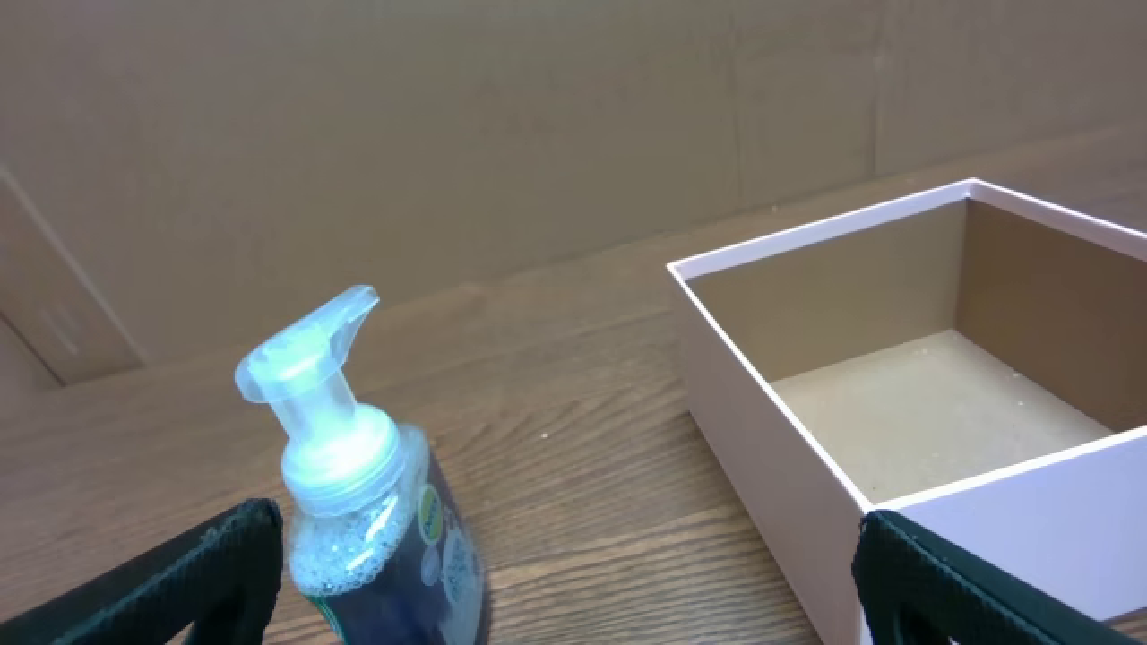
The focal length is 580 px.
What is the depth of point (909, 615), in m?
0.08
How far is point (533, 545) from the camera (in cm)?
30.5
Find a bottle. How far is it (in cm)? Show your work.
Pixel: (388, 572)
Endpoints: (296, 513), (434, 458)
Span in the image = sqrt((434 - 296)**2 + (513 - 458)**2) = 149 px
True span ~ 5.5 cm
Depth = focal length * true span / span in the image = 580 * 5.5 / 149 = 21.4 cm
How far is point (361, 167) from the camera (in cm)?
55.3
